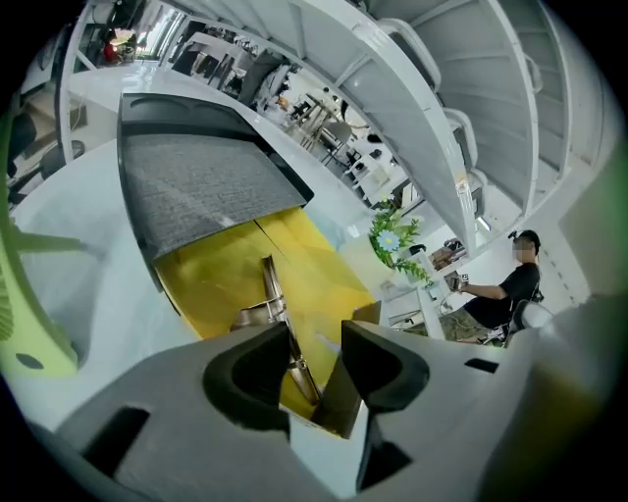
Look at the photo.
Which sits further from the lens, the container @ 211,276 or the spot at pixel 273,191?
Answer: the spot at pixel 273,191
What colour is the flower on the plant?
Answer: Light blue with a yellow centre.
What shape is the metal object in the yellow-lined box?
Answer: It is long and thin, with a wider part sticking out to the side.
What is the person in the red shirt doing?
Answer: The person's shirt is black, not red, and they are sitting with an arm held out in front.
